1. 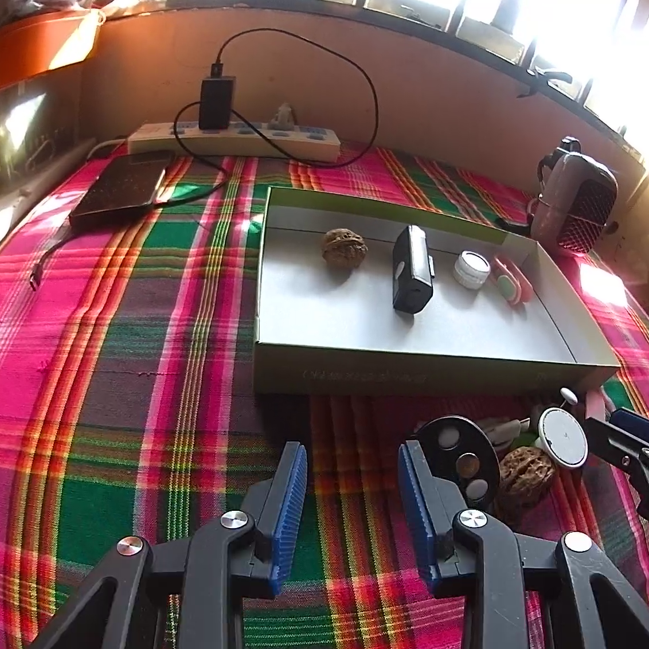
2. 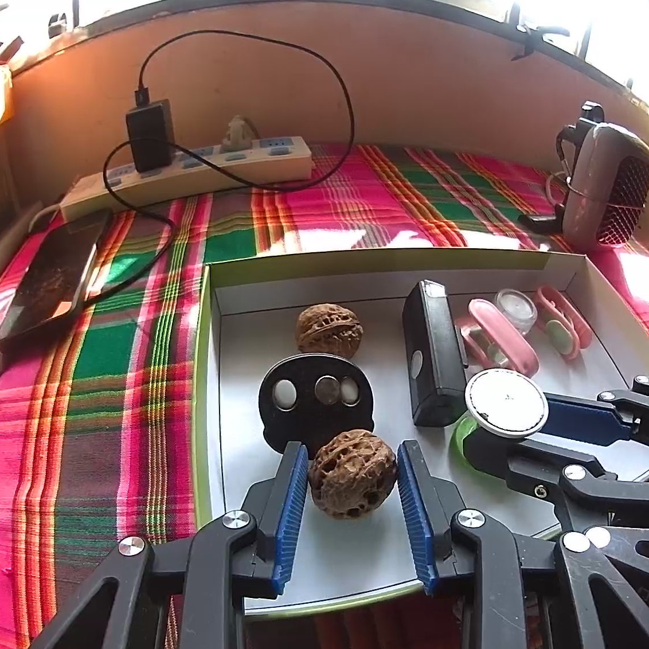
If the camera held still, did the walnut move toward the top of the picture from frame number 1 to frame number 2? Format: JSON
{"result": "no"}
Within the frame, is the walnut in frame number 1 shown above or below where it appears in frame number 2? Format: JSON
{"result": "above"}
